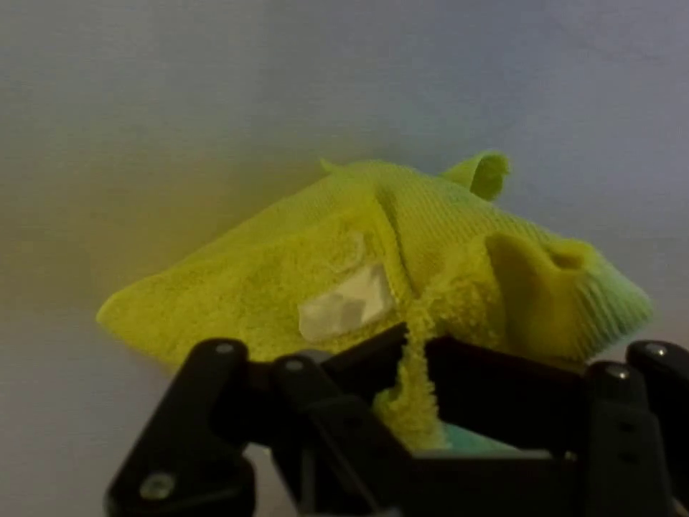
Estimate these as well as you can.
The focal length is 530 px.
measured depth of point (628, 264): 13 inches
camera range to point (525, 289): 6 inches
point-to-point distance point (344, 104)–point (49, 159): 6 inches
